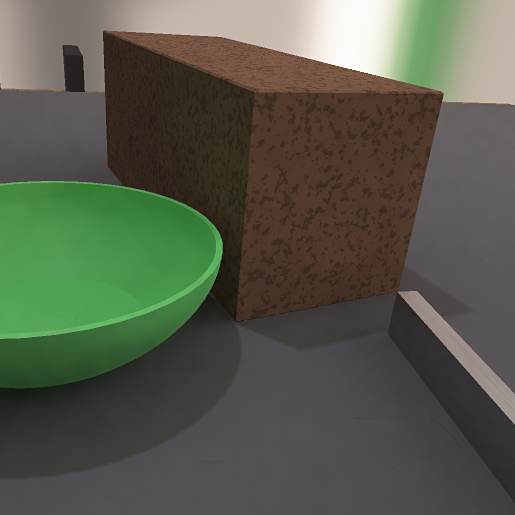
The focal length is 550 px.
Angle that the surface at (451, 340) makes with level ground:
0 deg
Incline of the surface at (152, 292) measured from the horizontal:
38 deg
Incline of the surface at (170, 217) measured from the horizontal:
74 deg
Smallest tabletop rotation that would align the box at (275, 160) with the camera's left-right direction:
63 deg
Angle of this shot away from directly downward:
65 deg
